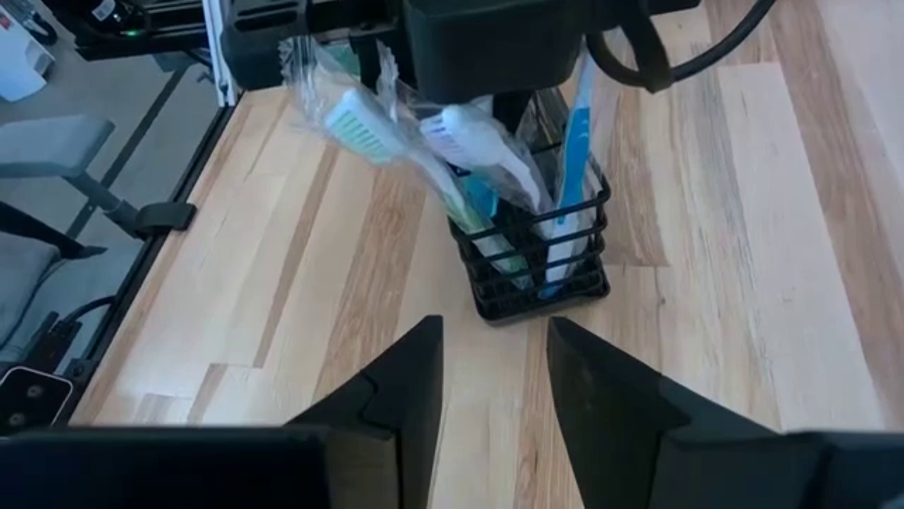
<question>How do I reposition the tool tip sideways and up or down so it's aimed at the toothbrush @ (x=359, y=125) (centimetres)?</question>
<answer>left 4; up 4</answer>
